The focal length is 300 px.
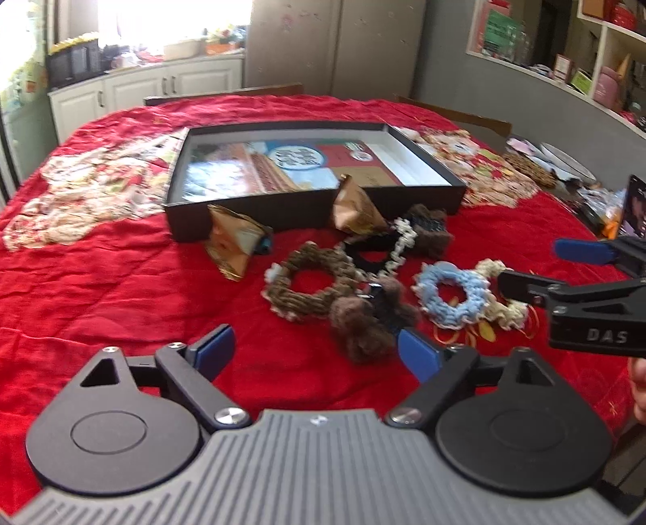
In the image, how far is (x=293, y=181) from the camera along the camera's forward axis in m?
0.338

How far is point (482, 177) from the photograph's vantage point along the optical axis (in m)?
0.438

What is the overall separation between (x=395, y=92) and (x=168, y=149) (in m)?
1.449

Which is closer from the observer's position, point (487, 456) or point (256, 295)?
point (487, 456)

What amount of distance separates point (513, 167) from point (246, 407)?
24.07 inches

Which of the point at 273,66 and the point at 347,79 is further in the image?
the point at 347,79

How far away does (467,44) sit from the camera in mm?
1033

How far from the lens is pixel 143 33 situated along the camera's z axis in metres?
1.396

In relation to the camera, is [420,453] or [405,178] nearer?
[420,453]

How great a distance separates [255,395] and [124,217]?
0.783 feet

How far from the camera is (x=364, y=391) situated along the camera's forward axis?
0.171 metres

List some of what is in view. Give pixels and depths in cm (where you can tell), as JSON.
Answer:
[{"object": "shallow black box", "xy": [319, 208], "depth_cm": 27.2}, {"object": "black-and-white scrunchie", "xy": [380, 253]}, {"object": "brown scrunchie", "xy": [311, 284]}, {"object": "cream scrunchie", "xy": [509, 314], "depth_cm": 21.0}, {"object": "blue scrunchie", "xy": [448, 297], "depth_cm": 22.8}]

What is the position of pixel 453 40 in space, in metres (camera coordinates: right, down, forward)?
(0.669, -1.088, 1.110)

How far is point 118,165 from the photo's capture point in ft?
1.174

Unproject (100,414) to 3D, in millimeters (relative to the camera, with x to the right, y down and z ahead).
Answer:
(-52, 38, 50)

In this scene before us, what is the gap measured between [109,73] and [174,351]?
2.026 metres

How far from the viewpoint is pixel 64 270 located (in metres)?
0.207

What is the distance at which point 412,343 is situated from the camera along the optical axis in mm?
120
